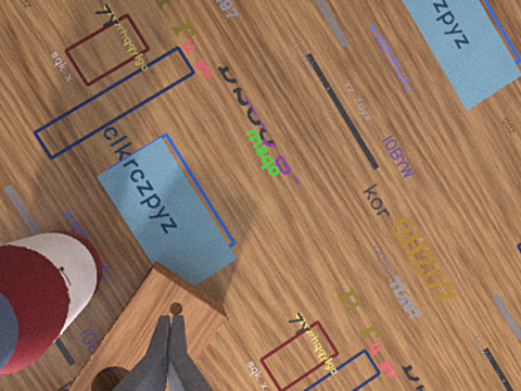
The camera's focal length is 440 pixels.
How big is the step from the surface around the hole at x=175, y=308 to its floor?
Around 0.4 centimeters
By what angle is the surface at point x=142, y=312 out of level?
Around 0°
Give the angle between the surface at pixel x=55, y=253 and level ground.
Around 90°
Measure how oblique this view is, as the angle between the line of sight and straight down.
Around 10°
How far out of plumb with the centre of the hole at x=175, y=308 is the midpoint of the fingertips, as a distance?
Around 0.5 centimeters
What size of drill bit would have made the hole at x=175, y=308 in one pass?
Around 0.6 centimeters
